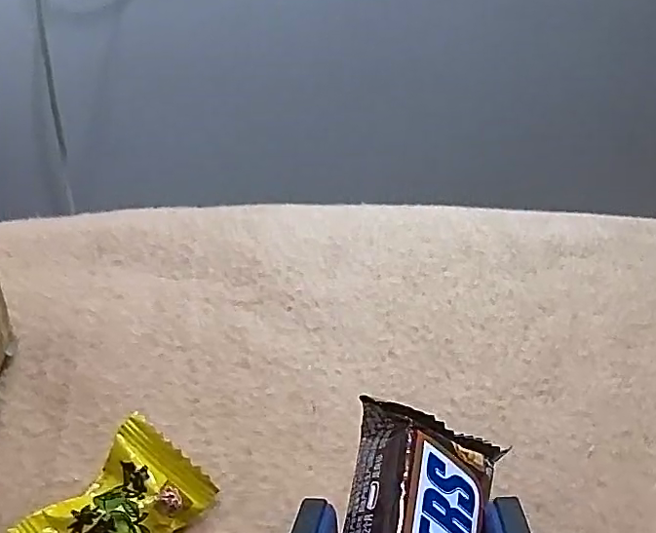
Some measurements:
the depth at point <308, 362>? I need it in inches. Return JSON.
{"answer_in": 6.8}
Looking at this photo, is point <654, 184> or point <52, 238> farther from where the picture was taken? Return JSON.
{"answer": "point <654, 184>"}
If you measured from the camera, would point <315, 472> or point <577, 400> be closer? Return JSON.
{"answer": "point <315, 472>"}
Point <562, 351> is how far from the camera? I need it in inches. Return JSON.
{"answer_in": 7.4}
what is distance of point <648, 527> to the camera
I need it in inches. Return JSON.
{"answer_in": 5.4}
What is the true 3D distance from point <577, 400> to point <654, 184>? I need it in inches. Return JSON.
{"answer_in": 28.5}
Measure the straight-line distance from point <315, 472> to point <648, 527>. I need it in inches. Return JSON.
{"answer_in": 3.7}
